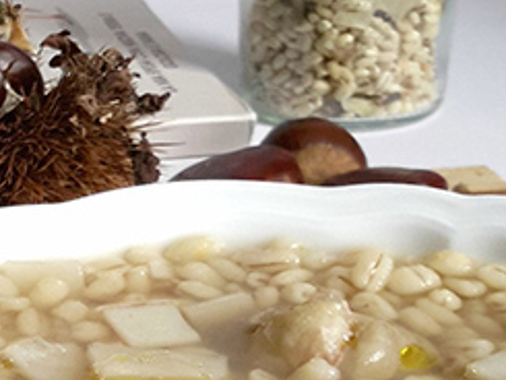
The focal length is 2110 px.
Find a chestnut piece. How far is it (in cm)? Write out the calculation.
Location: (246, 166)
Opposite edges: (172, 178), (296, 164)
Size in the image = sqrt((296 - 172)^2 + (178 - 164)^2) = 125 px
Physical size: about 2.6 cm
Depth = focal length * physical size / size in the image = 2110 * 2.6 / 125 = 43.9 cm
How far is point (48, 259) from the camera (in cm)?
39.0
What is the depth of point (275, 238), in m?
0.39
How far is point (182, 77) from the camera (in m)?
0.52
